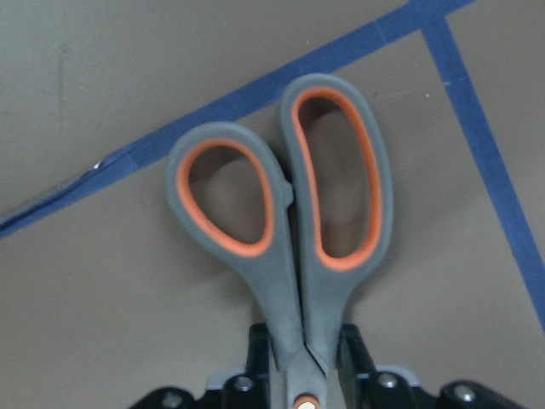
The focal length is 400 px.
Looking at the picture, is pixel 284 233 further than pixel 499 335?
No

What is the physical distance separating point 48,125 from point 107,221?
40 millimetres

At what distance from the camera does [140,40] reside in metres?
0.14

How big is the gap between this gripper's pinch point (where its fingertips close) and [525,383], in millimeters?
93

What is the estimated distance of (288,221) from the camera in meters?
0.14

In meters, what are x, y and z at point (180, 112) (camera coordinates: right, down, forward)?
(-0.034, -0.034, 0.144)

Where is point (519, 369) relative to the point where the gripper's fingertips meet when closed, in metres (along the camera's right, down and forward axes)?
(0.089, 0.009, 0.000)

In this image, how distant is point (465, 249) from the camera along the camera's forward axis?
154 millimetres

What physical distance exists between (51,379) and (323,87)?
0.495 feet

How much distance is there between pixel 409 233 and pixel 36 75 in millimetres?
149

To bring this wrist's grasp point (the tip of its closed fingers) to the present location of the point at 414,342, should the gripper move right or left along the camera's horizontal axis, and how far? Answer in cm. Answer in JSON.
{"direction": "right", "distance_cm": 4.4}

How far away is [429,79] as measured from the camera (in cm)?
14.6

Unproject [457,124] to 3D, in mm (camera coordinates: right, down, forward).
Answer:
(69, -31, 148)

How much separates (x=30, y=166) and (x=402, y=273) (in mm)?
145

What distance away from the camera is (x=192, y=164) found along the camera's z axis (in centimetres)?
14.2

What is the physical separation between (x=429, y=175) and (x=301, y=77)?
0.06 m

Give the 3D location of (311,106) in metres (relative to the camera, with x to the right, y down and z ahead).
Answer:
(0.014, -0.036, 0.142)

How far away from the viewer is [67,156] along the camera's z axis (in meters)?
0.14

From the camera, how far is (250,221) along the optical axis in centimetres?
14.6

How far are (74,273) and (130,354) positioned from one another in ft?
0.12

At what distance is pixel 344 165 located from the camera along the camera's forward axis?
0.478 ft

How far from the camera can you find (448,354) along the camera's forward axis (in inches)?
6.26
